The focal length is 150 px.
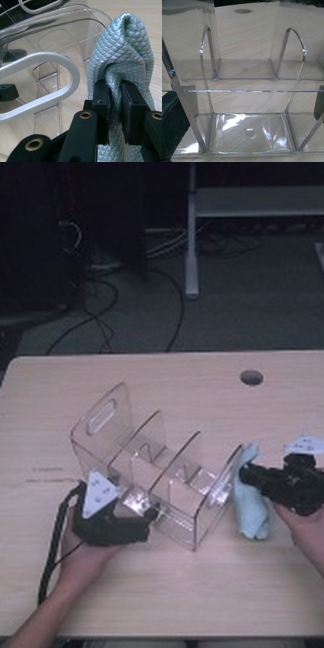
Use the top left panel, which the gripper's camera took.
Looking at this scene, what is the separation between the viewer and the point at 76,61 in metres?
0.304

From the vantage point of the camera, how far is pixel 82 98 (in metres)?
0.232

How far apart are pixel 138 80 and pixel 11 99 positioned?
0.560 ft

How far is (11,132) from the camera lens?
0.795 feet

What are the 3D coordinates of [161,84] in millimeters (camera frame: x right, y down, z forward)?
(111, 4, 193)

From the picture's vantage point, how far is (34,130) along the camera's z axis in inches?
8.92

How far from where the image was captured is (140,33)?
8.0 centimetres

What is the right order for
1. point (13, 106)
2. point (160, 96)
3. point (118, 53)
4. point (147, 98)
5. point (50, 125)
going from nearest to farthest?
1. point (118, 53)
2. point (147, 98)
3. point (160, 96)
4. point (50, 125)
5. point (13, 106)

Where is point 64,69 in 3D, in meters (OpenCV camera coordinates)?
(-0.032, -0.022, 0.300)

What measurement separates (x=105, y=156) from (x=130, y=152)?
17 millimetres

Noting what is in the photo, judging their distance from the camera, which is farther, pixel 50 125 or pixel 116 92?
pixel 50 125

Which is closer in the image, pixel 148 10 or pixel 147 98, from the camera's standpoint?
pixel 147 98

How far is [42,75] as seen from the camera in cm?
31.5

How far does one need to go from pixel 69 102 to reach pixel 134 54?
0.170 metres

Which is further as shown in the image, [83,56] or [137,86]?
[83,56]

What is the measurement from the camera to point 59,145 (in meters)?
0.064

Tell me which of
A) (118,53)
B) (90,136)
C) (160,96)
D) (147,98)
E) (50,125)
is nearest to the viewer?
(90,136)

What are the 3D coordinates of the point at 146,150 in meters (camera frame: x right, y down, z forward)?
(0.029, 0.031, 0.063)

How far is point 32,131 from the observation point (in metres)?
0.227

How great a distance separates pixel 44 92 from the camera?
0.907ft

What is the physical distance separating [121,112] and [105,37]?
4.5 cm

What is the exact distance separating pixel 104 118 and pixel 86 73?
199mm

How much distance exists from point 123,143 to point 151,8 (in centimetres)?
35.6
